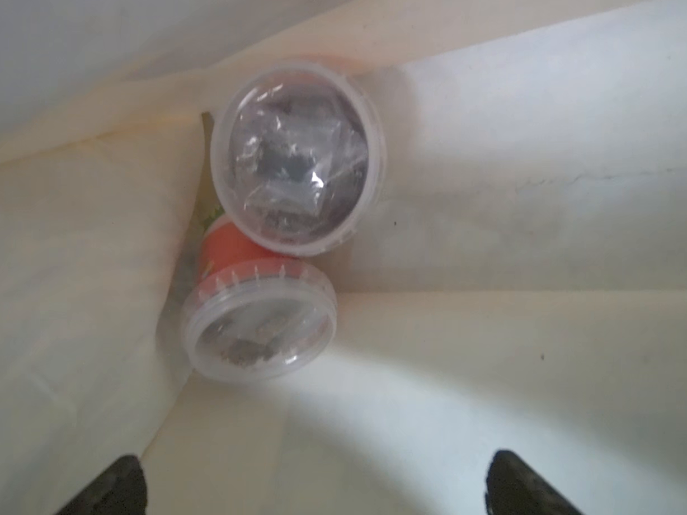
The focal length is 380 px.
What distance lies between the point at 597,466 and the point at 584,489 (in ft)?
0.033

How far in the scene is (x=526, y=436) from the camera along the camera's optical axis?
0.549 ft

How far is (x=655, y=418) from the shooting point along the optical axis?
0.155 meters

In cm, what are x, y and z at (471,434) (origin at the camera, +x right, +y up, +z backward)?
(5.7, -7.5, -17.4)

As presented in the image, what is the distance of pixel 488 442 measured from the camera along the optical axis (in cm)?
17.2

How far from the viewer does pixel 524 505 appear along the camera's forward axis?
0.082m

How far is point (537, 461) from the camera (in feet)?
0.538

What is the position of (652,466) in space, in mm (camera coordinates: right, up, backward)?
(117, -74, -152)

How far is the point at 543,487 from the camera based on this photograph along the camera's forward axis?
82mm

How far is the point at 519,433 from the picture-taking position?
16.8cm

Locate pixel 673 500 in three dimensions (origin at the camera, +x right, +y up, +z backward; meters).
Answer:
(0.121, -0.084, -0.149)

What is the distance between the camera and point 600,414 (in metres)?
0.161

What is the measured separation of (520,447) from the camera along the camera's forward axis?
167mm
